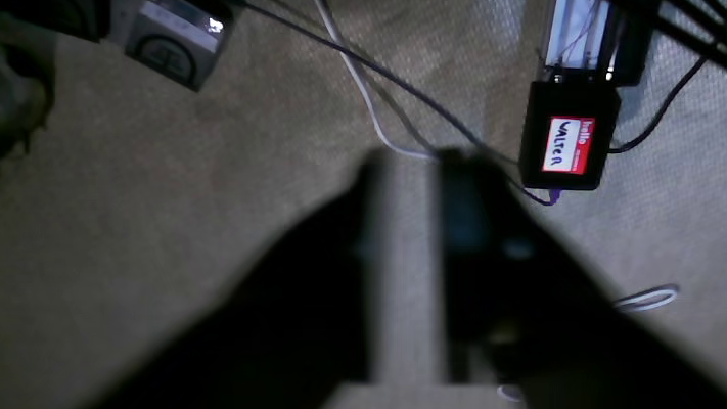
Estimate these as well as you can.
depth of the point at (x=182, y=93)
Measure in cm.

About 78.7 cm.

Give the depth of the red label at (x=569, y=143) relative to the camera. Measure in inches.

Somewhere near 26.1 in.

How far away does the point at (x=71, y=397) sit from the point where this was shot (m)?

It's about 1.237 m away.

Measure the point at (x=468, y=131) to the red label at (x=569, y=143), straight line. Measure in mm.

Around 144 mm.

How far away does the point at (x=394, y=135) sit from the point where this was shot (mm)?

Around 775 mm.

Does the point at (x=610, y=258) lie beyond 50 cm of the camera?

yes

